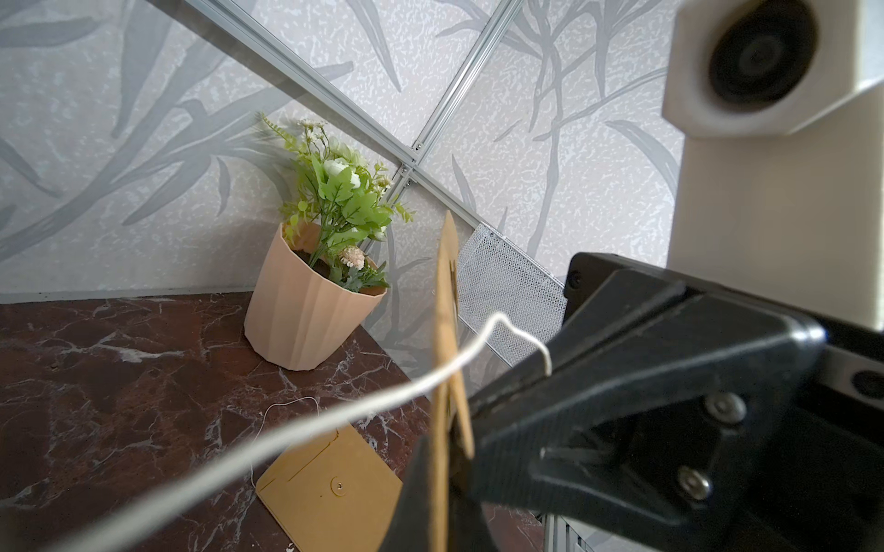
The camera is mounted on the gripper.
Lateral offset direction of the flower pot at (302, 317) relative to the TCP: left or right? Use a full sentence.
Relative to the gripper, the flower pot at (302, 317) is on the left.
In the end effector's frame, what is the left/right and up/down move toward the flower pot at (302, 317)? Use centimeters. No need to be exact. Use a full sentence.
The sideways and vertical offset from the gripper's axis to the flower pot at (302, 317) is 21 centimeters to the left and 18 centimeters down.
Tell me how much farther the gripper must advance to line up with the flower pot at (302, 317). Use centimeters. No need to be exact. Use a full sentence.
The forward distance from the fingertips along the approach axis to the flower pot at (302, 317) is 33 centimeters.
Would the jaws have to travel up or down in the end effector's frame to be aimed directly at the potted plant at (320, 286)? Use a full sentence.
For pointing at the potted plant at (320, 286), the required vertical shift in the tool frame is down.
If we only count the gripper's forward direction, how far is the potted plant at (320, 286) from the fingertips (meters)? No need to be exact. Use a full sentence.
Counting only the direction the gripper points, the potted plant at (320, 286) is ahead of the jaw tips by 0.33 meters.
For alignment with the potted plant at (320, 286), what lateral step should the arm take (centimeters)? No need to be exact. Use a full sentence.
To be in line with the potted plant at (320, 286), the fingertips should slide 17 centimeters to the left.
